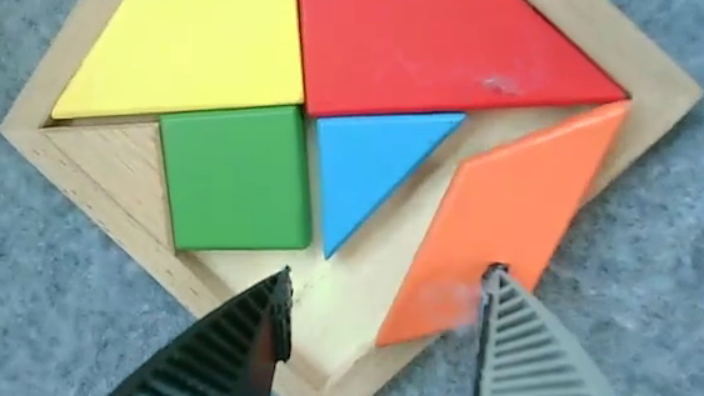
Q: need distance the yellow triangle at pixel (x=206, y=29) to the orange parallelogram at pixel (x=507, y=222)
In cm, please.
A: 8.1 cm
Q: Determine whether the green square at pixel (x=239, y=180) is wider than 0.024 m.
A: yep
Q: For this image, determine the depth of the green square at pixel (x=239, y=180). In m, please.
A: 0.139 m
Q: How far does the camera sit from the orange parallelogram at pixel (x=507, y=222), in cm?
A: 12.3 cm
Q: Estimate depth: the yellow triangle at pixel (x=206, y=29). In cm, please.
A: 13.3 cm
